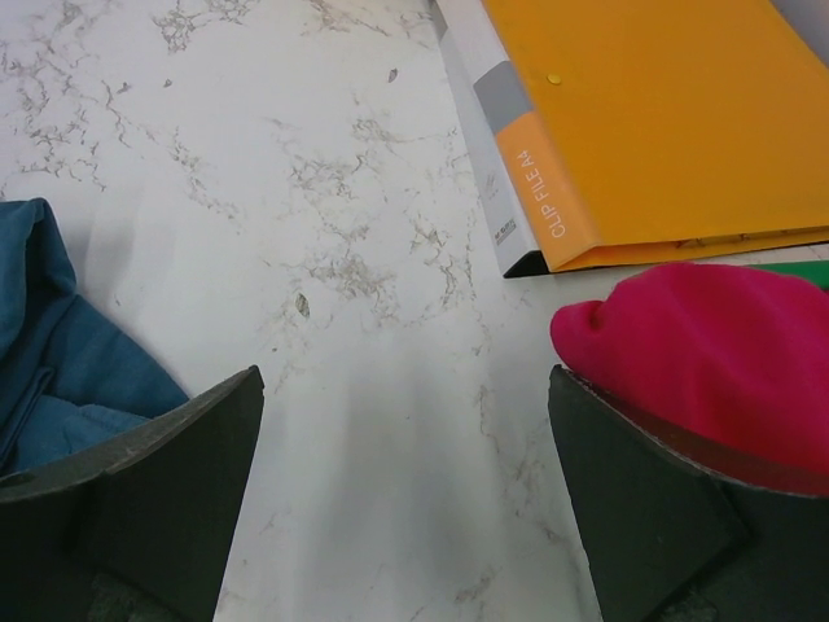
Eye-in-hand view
Along the tool's pointing axis, how far past the tip is the blue cloth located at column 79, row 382?
Answer: 32 mm or so.
Tell me the sideways offset of the blue cloth relative to the end effector.
Answer: It comes to 135 mm left.
